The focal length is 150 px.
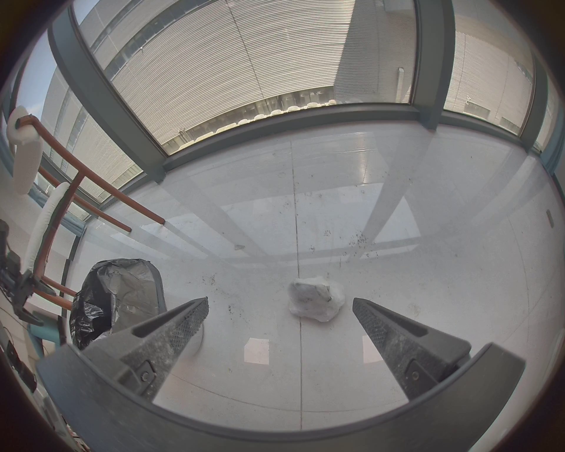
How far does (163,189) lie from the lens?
27.60 inches

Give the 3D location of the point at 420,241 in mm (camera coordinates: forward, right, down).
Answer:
(288, 335, 36)

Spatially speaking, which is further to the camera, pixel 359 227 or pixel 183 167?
pixel 183 167

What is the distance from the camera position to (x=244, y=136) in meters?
0.632

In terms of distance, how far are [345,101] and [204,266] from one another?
86.7 cm

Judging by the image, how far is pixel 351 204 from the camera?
0.385 metres

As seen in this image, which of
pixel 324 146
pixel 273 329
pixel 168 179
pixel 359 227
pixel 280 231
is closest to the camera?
pixel 273 329

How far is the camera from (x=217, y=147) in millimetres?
671

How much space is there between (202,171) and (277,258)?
574 millimetres

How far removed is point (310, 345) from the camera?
0.259m

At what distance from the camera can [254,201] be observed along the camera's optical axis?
475 mm

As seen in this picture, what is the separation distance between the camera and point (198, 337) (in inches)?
11.73

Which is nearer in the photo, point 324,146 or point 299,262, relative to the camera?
point 299,262

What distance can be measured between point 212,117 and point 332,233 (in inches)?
30.15

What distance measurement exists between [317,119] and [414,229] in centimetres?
55.7

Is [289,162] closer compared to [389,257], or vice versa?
[389,257]

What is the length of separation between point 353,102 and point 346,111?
9.4 cm

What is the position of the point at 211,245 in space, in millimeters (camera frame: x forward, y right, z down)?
(438, -213, 57)

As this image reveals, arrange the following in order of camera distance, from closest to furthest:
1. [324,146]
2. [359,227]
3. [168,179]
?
1. [359,227]
2. [324,146]
3. [168,179]

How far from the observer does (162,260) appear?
1.535ft

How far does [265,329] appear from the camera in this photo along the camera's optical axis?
29.5cm

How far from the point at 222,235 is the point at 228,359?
1.094 ft

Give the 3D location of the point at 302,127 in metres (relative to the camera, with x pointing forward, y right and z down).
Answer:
(0.597, 0.091, -0.435)
